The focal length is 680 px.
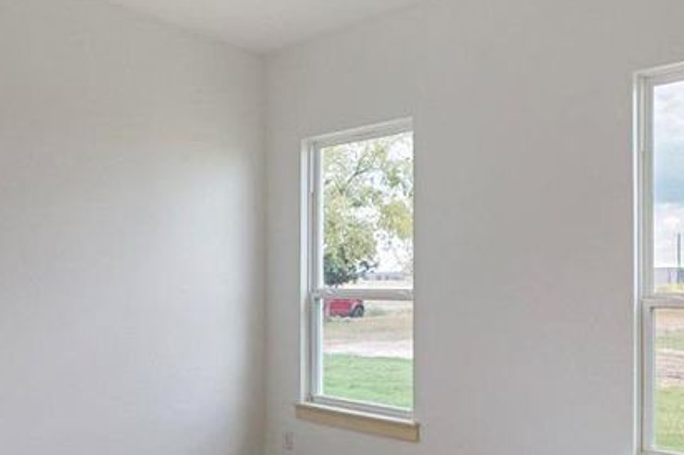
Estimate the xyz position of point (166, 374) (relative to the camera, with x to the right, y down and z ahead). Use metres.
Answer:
(-1.01, 0.87, 3.99)

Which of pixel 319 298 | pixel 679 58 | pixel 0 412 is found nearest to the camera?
pixel 679 58

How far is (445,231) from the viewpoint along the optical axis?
357 centimetres

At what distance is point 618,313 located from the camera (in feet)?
9.41

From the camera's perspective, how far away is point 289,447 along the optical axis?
14.2 feet

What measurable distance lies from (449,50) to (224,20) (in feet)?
4.42

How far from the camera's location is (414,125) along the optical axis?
3.76 metres

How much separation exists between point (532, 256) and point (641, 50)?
1008 mm

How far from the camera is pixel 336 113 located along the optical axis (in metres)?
4.18

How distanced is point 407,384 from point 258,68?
2298 mm

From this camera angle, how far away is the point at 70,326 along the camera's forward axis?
11.8 feet

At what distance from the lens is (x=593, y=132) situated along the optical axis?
3.01 metres

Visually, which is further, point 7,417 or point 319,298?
point 319,298

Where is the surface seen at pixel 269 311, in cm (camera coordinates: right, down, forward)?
(-47, 57, 453)

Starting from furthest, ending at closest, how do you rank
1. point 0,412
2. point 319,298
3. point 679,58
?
point 319,298 > point 0,412 > point 679,58

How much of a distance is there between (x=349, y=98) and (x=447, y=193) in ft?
3.09

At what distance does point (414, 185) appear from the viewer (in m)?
3.75

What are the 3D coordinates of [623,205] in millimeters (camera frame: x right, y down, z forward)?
(1224, -91, 2888)

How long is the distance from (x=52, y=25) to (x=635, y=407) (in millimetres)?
3360

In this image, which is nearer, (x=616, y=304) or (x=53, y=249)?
(x=616, y=304)

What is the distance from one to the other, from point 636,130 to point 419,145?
117cm

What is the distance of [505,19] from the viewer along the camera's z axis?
11.1ft

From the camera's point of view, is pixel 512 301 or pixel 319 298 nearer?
pixel 512 301
